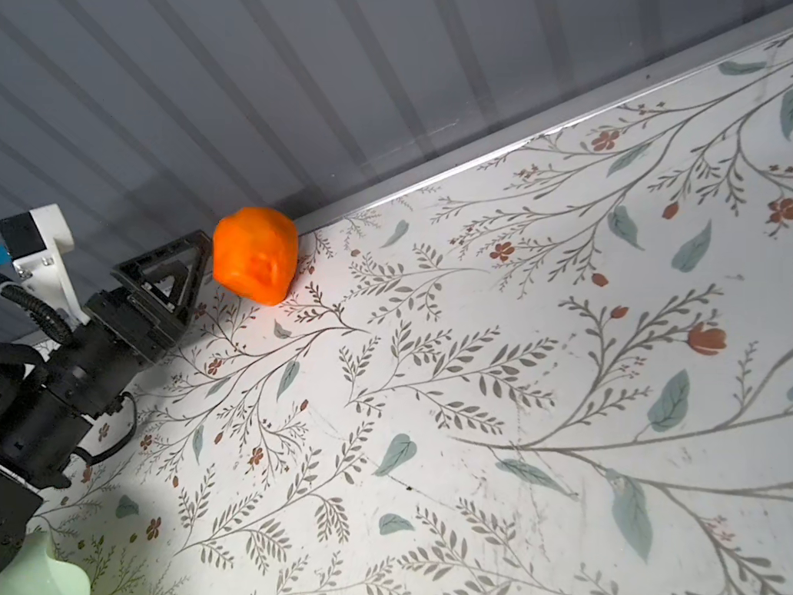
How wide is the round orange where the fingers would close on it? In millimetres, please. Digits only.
70
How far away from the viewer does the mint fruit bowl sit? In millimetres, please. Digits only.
358
